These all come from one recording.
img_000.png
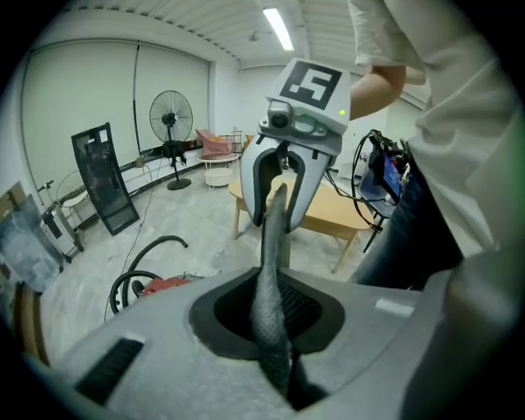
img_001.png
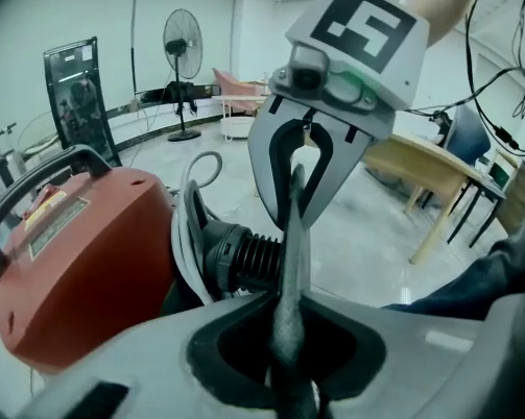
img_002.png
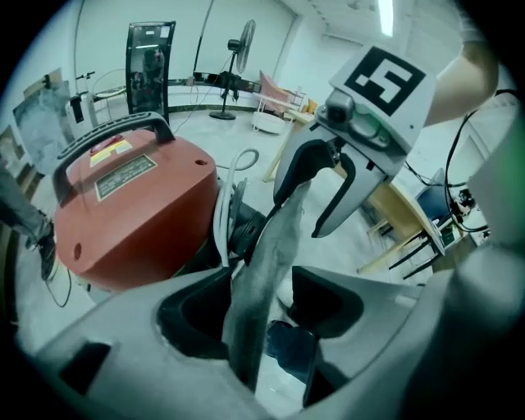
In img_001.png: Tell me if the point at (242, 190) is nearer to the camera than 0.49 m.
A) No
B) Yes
A
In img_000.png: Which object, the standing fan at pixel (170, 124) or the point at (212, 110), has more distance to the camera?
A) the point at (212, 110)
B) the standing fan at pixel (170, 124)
A
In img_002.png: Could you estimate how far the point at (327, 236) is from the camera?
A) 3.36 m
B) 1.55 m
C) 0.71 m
C
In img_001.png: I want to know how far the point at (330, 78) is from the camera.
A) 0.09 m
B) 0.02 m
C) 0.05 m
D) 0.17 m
A
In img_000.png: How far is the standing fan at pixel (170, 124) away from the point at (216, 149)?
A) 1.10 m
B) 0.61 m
A
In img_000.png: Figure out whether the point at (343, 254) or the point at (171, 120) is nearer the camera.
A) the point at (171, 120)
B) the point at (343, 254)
B
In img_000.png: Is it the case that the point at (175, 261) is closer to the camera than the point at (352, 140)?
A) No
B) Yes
B
